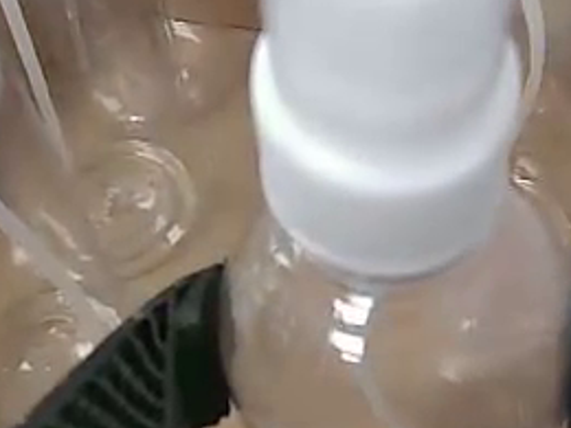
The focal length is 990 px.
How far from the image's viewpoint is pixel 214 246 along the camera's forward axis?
0.236 m

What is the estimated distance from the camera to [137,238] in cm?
23.9

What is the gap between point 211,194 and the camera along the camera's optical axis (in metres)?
0.244

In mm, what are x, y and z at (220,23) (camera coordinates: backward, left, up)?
(-271, 18, 52)

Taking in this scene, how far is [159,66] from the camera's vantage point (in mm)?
261

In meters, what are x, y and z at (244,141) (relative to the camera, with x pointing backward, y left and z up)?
(-0.253, 0.010, 0.018)

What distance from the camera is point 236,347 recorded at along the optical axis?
11.9 cm

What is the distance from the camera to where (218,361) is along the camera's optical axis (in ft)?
0.402

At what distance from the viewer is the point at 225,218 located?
0.240 metres

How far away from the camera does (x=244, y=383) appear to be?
0.119 m
